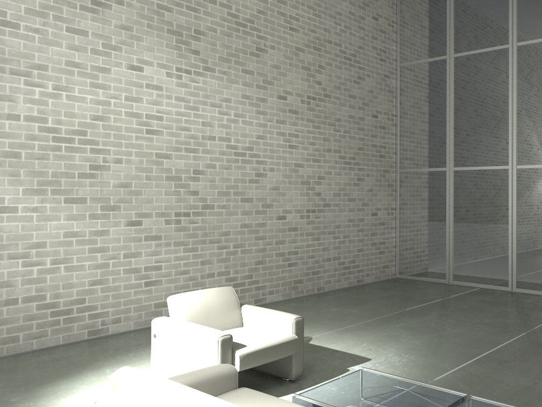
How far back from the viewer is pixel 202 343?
3.99 meters

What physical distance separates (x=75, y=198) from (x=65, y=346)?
1492 millimetres

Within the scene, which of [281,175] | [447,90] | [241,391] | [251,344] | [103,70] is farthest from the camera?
[447,90]

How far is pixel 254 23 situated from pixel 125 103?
2.41m

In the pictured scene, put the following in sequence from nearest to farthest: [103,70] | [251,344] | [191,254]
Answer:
[251,344], [103,70], [191,254]

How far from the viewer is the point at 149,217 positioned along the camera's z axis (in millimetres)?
6361

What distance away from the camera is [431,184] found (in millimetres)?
9709

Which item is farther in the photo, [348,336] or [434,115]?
[434,115]

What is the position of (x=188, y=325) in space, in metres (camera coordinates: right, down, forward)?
(-0.62, 0.92, 4.17)

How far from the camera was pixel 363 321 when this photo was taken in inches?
263

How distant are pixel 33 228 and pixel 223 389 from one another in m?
3.18

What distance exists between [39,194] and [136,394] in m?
3.56

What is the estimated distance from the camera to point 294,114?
8.14 meters

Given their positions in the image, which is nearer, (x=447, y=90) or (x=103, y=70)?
(x=103, y=70)

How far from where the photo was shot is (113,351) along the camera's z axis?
542 cm

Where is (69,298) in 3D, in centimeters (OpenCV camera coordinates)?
(-206, 97, 569)

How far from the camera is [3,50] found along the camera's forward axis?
5.19 meters

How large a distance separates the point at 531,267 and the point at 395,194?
8.89 ft

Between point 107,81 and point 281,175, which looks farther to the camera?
point 281,175

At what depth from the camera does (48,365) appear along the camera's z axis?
16.4 feet

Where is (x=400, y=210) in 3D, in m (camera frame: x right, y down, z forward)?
(2.43, 0.13, 10.15)

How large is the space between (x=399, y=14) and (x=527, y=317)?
19.7ft

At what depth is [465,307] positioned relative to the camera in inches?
296
